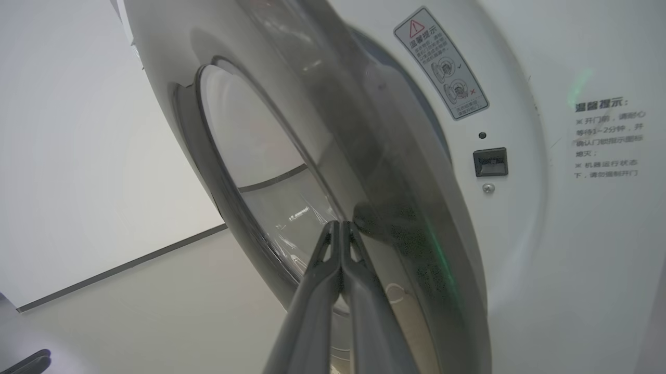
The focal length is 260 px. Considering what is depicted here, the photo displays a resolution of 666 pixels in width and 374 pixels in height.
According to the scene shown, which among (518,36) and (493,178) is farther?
(493,178)

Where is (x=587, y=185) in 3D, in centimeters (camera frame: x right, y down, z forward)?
(12.8, -0.1, 12.2)

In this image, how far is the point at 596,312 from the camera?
14.6cm

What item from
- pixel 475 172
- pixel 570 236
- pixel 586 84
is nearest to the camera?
pixel 586 84

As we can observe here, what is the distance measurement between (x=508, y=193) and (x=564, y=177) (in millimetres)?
35

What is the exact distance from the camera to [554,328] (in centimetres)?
16.5

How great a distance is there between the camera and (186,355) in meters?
0.705

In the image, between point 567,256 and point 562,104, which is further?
point 567,256

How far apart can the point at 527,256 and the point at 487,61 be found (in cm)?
12.6

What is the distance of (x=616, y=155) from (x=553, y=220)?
0.045 meters

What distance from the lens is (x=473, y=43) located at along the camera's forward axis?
0.132 metres

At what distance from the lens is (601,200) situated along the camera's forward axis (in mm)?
121

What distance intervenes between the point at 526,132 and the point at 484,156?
29mm

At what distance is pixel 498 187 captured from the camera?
164 millimetres

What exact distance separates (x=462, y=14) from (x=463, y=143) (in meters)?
0.074

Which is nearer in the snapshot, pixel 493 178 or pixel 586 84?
pixel 586 84

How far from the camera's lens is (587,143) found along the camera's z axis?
11.6 centimetres

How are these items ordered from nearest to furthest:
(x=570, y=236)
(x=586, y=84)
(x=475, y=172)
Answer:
(x=586, y=84) → (x=570, y=236) → (x=475, y=172)

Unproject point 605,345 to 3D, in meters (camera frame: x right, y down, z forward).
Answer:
(0.173, 0.101, 0.148)

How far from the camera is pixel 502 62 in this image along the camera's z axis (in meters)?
0.125

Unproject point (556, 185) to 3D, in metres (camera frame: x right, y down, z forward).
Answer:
(0.119, 0.000, 0.131)

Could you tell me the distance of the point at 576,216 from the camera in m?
0.132

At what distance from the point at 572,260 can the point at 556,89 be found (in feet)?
0.331
